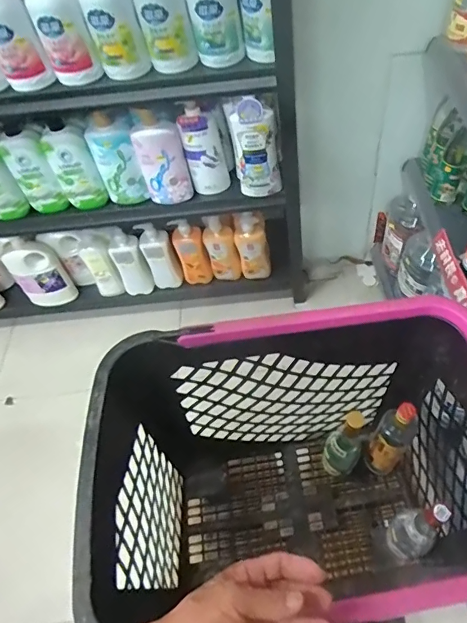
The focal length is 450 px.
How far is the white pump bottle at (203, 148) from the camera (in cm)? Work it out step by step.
Edge pixels: (189, 101), (215, 195)
True size ≈ 24.1 cm
Size in pixels = √((215 − 189)² + (195 − 101)²) = 98 px
Depth = focal length × true size ÷ size in pixels = 450 × 24.1 ÷ 98 = 110.7 cm
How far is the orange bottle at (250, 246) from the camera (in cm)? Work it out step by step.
Edge pixels: (246, 212), (257, 280)
True size ≈ 21.1 cm
Size in pixels = √((257 − 246)² + (280 − 212)²) = 69 px
Depth = focal length × true size ÷ size in pixels = 450 × 21.1 ÷ 69 = 137.6 cm
